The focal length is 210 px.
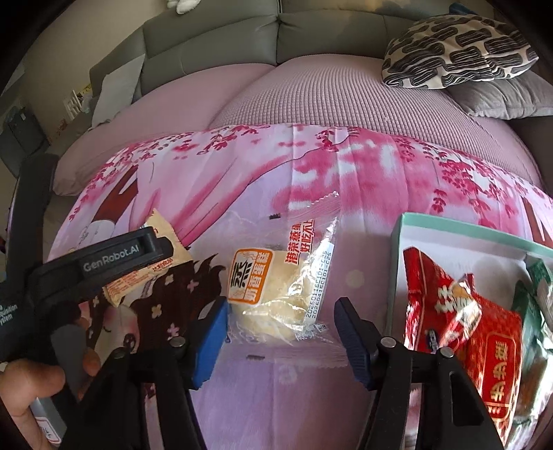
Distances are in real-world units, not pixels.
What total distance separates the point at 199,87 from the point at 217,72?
0.14 metres

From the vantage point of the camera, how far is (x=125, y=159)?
304mm

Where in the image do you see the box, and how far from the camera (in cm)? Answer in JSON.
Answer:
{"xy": [449, 228], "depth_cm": 12.6}

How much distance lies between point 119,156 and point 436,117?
0.60m

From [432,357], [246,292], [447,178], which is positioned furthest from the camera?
[447,178]

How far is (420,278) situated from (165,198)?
0.838 feet

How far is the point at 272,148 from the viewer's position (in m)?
0.23

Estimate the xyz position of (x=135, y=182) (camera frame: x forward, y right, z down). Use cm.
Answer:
(24.7, -21.0, -8.9)

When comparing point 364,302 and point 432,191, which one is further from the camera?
point 432,191

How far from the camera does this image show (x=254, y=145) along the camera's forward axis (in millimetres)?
240

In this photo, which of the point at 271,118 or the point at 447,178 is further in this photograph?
the point at 271,118

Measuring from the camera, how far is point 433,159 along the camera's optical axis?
0.19 meters

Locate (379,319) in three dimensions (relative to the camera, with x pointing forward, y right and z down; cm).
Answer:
(12.9, 6.8, 5.2)

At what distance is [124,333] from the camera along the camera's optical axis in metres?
0.15

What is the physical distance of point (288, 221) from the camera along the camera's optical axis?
0.589 feet

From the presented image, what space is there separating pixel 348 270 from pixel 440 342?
0.09 metres

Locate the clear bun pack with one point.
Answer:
[277,294]

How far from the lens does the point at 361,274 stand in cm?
14.8

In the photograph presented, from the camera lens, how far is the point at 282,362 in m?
0.13
